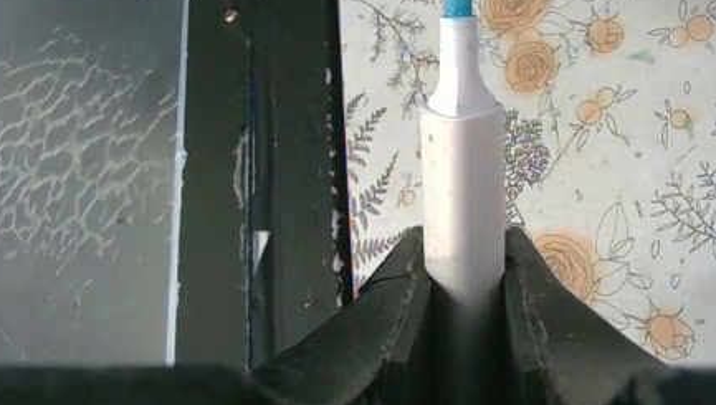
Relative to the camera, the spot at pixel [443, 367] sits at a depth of 0.112 m.
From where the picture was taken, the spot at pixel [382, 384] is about 0.074 m away.
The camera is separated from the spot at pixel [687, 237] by 0.274 m.
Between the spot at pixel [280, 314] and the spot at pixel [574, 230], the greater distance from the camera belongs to the spot at pixel [280, 314].
